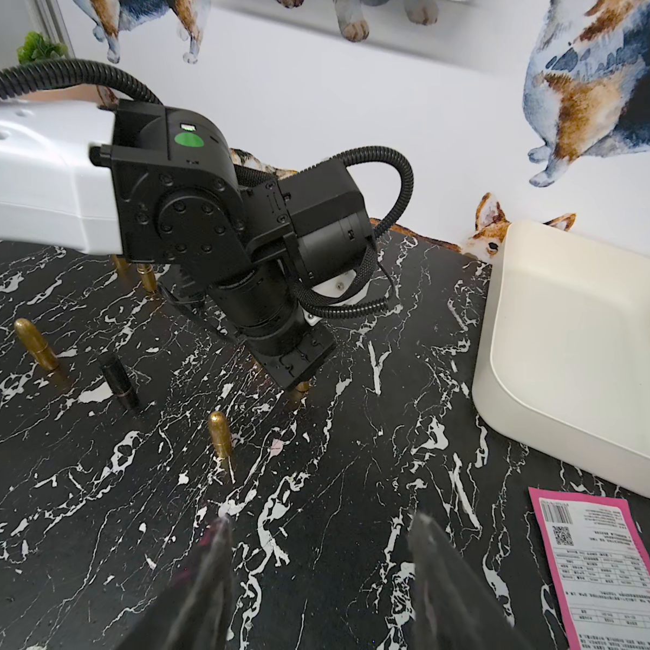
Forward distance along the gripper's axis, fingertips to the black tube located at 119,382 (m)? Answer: 0.253 m
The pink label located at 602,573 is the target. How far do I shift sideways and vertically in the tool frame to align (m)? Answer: 0.267 m right and 0.267 m down
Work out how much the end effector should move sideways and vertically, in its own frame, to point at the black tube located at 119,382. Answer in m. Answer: 0.217 m left and 0.128 m down
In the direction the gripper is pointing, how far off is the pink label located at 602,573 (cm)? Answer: 15.6 cm
